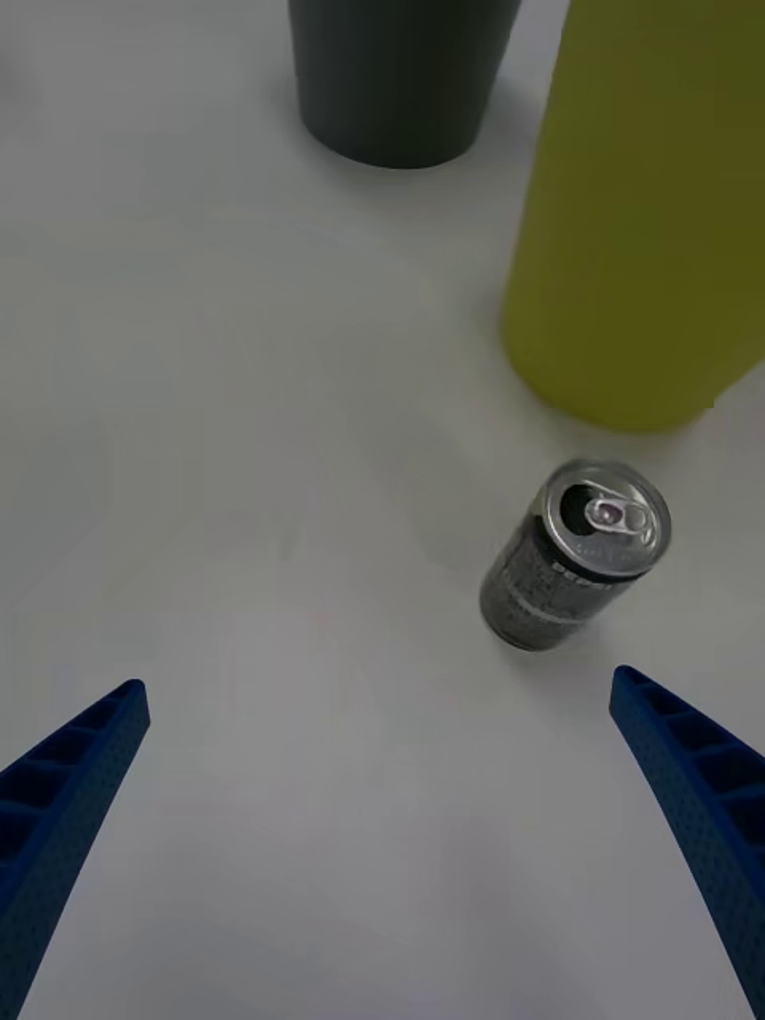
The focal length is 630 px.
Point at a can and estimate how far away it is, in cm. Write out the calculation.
Location: (585, 536)
Edges: (528, 513), (612, 597)
Apparent size = sqrt((612 - 528)^2 + (597 - 513)^2) = 119 px
True size ≈ 4.7 cm
Distance = focal length * true size / apparent size = 630 * 4.7 / 119 = 24.9 cm
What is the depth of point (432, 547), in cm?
33.9
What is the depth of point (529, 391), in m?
0.402
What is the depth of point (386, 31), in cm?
40.6
